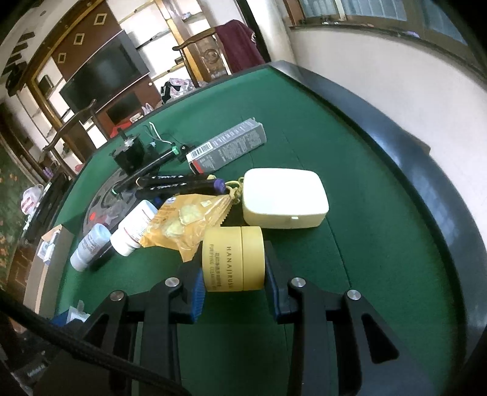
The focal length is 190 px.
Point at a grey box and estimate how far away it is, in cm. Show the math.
Location: (230, 145)
Edge pixels: (191, 167), (262, 126)
Size in pixels = sqrt((262 - 191)**2 + (167 - 126)**2) = 82 px
Actual size ~ 9.4 cm
Distance from the camera = focal length * actual size / size in pixels = 190 * 9.4 / 82 = 21.8 cm
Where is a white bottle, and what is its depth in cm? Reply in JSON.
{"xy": [97, 238], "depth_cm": 19.5}
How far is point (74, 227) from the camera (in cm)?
31.7
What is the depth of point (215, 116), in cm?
34.0
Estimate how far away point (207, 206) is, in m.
0.146
